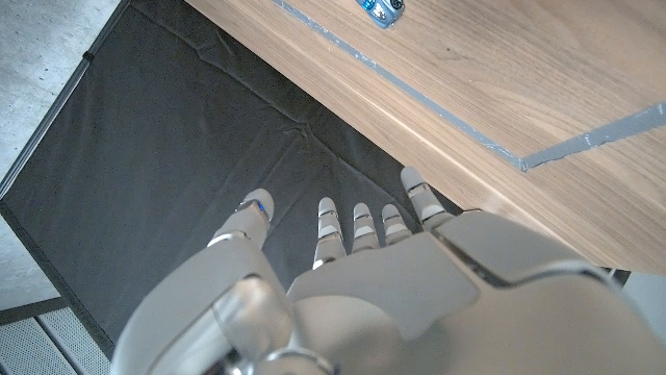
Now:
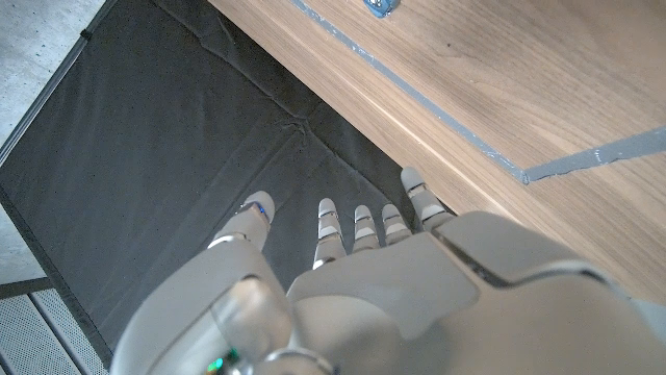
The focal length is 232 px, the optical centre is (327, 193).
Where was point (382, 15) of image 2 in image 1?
[386, 25]
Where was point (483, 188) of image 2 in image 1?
[484, 178]
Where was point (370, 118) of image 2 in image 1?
[372, 119]
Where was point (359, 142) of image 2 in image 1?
[361, 143]
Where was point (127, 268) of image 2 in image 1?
[140, 281]
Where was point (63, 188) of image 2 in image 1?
[73, 206]
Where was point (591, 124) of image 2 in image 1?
[580, 112]
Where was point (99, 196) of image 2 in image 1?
[108, 212]
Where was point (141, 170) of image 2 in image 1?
[149, 184]
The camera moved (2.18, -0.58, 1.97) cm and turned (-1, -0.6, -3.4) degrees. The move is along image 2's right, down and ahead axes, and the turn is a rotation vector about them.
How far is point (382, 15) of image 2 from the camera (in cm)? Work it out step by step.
Same point in image 1: (386, 25)
Lens distortion: small, but non-square pixels can throw off triangulation
Depth by eye: about 22.7 cm
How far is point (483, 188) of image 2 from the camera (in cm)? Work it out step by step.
Same point in image 1: (484, 178)
Lens distortion: small
With the camera's turn undone = (484, 178) rotated by (1, 0.6, 3.4) degrees = (488, 183)
Shift in x = 488 - 483 = 5 px, too small to triangulate
Depth by eye: about 36.4 cm
